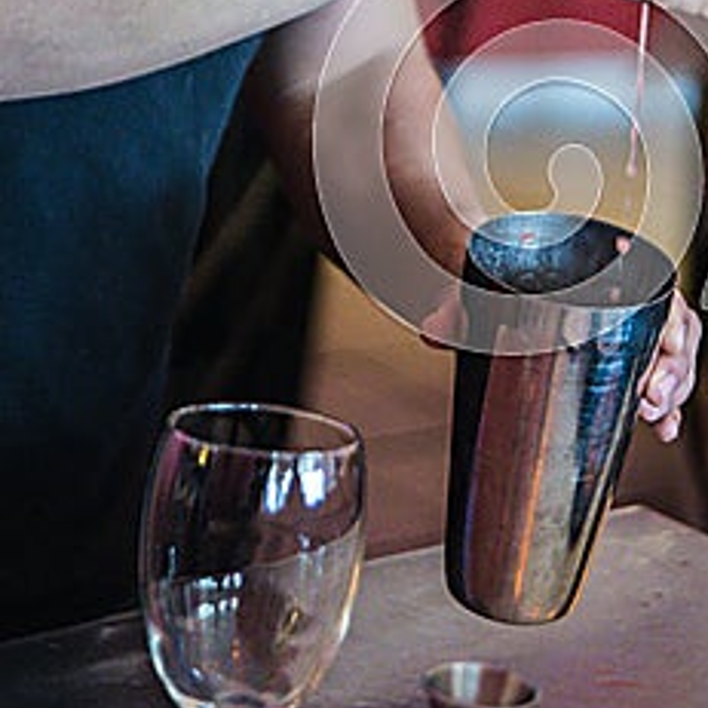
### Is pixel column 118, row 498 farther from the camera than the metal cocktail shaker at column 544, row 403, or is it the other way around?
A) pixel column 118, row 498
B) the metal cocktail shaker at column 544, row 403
A

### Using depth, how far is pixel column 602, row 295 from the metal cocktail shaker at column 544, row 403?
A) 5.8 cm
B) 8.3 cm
A

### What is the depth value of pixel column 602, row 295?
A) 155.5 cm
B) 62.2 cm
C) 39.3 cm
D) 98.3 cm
A

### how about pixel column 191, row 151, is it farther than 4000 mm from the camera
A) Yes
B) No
B

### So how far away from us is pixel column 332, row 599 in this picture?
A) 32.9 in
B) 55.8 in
B

